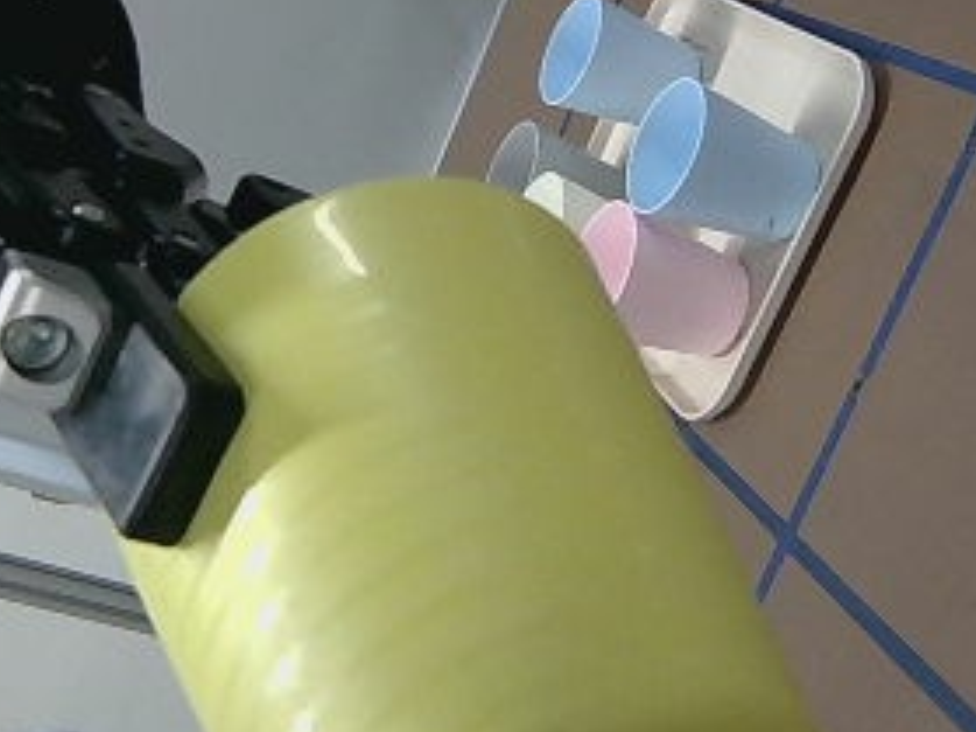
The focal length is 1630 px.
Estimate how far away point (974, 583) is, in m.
0.671
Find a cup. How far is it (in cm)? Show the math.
Position in the image: (606, 61)
Edges: (592, 115), (643, 19)
Apparent size = sqrt((643 - 592)^2 + (115 - 19)^2) = 109 px
Real size: about 6.8 cm
Distance = focal length * real size / apparent size = 1630 * 6.8 / 109 = 101.7 cm
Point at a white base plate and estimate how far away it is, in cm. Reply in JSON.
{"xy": [809, 85], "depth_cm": 91.2}
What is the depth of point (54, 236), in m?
0.220
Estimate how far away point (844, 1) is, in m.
0.914
